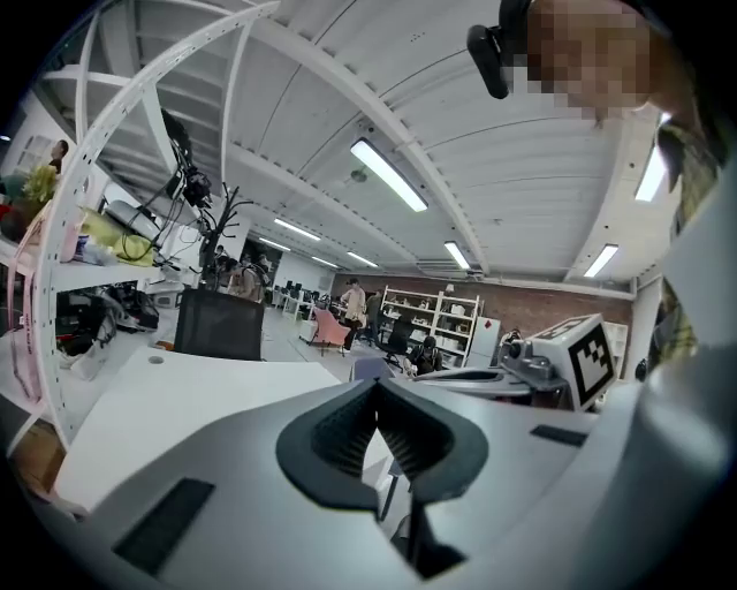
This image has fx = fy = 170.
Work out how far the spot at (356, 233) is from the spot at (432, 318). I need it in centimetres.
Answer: Approximately 302.8cm.
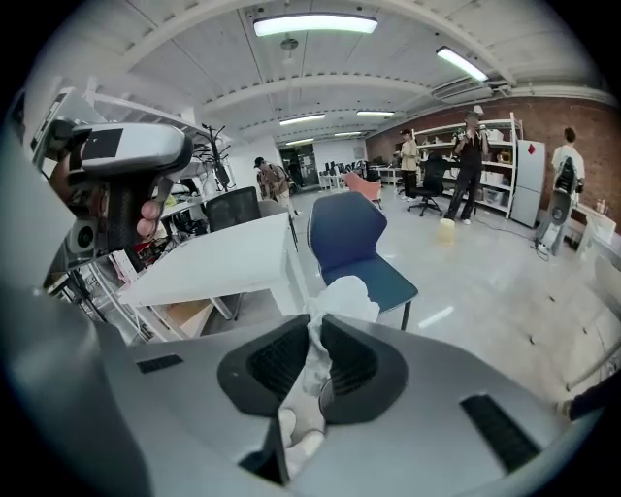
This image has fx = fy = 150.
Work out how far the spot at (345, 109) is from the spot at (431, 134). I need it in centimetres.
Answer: Approximately 261.2cm.
